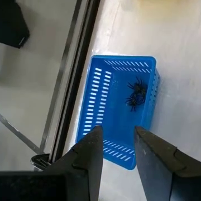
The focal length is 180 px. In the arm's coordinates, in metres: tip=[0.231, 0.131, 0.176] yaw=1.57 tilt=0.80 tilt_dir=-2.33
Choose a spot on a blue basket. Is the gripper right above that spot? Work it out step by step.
Blue basket: pixel (106, 111)
Spot straight below the gripper: (188, 132)
Offset right in the picture ≈ -0.135 m
Offset up in the picture ≈ 0.038 m
Picture right, in the arm's axes = (cos(yaw), sin(yaw)) = (cos(1.57), sin(1.57)) = (0.001, 1.000)
Picture up, in the arm's axes = (-sin(yaw), cos(yaw)) = (-1.000, 0.001)
Move = offset right × picture right + offset up × picture up = -0.135 × (0.001, 1.000) + 0.038 × (-1.000, 0.001) = (-0.038, -0.135) m
New position = tip + move = (0.231, 0.131) + (-0.038, -0.135) = (0.193, -0.004) m
Distance to move = √((-0.038)² + (-0.135)²) = 0.140 m
Lined up (within 0.02 m)? 0.140 ≥ 0.02, so no
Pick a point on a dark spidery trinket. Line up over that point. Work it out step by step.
Dark spidery trinket: pixel (135, 94)
Spot straight below the gripper: (188, 132)
Offset right in the picture ≈ -0.074 m
Offset up in the picture ≈ 0.063 m
Picture right, in the arm's axes = (cos(yaw), sin(yaw)) = (cos(1.57), sin(1.57)) = (0.001, 1.000)
Picture up, in the arm's axes = (-sin(yaw), cos(yaw)) = (-1.000, 0.001)
Move = offset right × picture right + offset up × picture up = -0.074 × (0.001, 1.000) + 0.063 × (-1.000, 0.001) = (-0.063, -0.074) m
New position = tip + move = (0.231, 0.131) + (-0.063, -0.074) = (0.168, 0.057) m
Distance to move = √((-0.063)² + (-0.074)²) = 0.097 m
Lined up before moving (within 0.02 m)? 0.097 ≥ 0.02, so no
